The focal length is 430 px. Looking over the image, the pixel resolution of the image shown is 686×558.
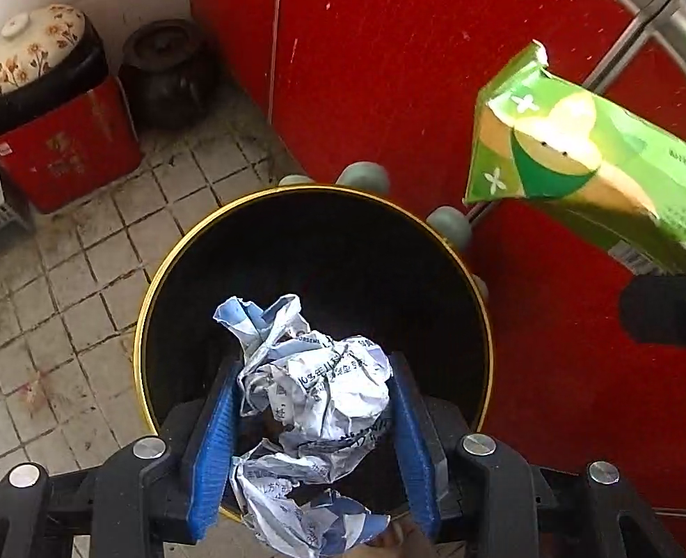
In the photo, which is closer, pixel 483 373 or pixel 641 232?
pixel 641 232

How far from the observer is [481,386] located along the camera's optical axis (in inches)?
11.25

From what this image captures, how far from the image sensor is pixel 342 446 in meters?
0.10

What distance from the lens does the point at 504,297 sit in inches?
16.82

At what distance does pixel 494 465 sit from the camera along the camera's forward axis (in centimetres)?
7.1

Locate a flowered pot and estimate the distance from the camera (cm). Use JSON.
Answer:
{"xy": [36, 51], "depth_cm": 48.3}

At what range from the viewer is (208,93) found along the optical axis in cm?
78.4

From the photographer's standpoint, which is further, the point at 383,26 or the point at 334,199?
the point at 383,26

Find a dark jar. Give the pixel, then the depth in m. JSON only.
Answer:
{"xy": [164, 69], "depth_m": 0.680}

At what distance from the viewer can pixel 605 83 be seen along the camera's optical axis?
21.3 cm

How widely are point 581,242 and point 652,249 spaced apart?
0.787 ft

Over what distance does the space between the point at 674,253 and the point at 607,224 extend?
0.02 m

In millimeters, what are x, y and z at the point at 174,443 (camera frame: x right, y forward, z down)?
(-33, 77, 34)

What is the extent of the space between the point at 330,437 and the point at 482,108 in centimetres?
9.6

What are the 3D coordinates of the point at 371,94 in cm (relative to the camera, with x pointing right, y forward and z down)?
(3.4, 44.0, -20.3)

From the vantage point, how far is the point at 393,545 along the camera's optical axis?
0.63 meters

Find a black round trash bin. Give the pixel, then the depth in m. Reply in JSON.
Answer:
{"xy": [307, 240], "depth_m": 0.356}

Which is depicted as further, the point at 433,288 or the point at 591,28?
the point at 433,288

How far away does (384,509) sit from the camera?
24.9 centimetres

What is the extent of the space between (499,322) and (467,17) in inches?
12.49

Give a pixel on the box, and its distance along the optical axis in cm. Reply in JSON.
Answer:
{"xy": [620, 184], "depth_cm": 8.8}
